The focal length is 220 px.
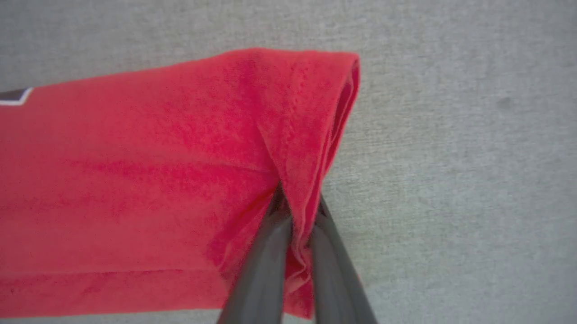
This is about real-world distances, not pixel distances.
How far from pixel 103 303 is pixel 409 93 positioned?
0.184m

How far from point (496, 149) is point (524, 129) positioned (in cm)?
1.8

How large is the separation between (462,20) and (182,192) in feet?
0.492

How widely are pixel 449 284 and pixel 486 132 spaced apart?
0.273ft

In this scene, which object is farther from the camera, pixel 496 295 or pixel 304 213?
pixel 496 295

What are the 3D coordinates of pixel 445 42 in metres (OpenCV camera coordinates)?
(0.072, -0.054, 0.100)

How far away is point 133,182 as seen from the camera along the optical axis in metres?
0.098

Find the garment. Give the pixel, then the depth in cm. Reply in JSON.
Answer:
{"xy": [157, 171], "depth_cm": 9.7}

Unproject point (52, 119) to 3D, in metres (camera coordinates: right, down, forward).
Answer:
(-0.102, -0.018, 0.091)

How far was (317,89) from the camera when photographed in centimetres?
7.8

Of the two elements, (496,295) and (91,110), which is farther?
(496,295)

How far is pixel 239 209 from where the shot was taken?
0.331 ft

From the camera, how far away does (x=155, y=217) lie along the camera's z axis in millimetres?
101

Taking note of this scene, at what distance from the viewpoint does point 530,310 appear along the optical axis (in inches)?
4.82

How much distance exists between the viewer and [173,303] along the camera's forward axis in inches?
4.46

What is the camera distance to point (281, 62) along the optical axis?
0.265ft

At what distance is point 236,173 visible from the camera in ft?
0.319

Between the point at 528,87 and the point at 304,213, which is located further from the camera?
the point at 528,87
